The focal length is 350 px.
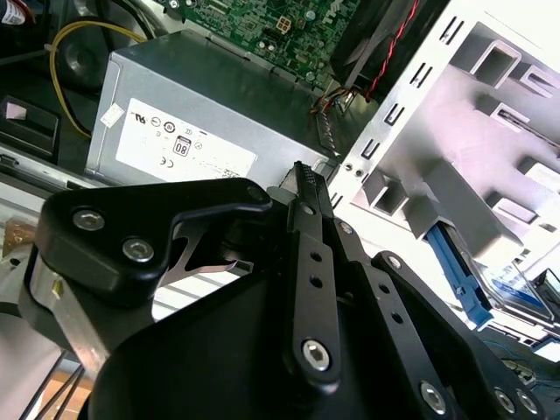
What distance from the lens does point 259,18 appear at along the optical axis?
294 millimetres

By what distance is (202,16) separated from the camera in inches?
11.62

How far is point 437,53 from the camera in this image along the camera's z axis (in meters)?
0.161

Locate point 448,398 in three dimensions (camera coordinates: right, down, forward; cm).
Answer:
(3.2, 3.7, 6.6)

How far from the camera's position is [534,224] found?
395 mm

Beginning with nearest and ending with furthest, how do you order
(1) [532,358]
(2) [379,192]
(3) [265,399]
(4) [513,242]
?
(3) [265,399] < (4) [513,242] < (2) [379,192] < (1) [532,358]

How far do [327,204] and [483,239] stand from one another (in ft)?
0.605

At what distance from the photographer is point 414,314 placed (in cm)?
10.1

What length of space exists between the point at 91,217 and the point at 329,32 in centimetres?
28.2

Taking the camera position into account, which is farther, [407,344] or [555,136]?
[555,136]

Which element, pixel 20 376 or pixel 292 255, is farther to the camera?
pixel 20 376

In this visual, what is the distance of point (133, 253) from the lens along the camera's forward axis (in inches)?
2.83

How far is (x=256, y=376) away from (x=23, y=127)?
224 mm

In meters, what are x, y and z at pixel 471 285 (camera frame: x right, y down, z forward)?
(0.164, 0.066, 0.293)

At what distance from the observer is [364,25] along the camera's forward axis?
0.204 m

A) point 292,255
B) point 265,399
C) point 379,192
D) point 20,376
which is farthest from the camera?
point 20,376

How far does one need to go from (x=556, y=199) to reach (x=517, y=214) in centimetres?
4.4

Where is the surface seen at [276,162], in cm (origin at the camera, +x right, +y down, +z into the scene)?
(-0.1, -2.8, 21.0)

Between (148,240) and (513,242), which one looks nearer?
(148,240)

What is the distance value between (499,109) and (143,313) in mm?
351

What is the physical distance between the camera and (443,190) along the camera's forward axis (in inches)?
13.49

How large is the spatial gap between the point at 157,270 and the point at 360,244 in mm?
71

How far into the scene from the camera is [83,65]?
32.7cm
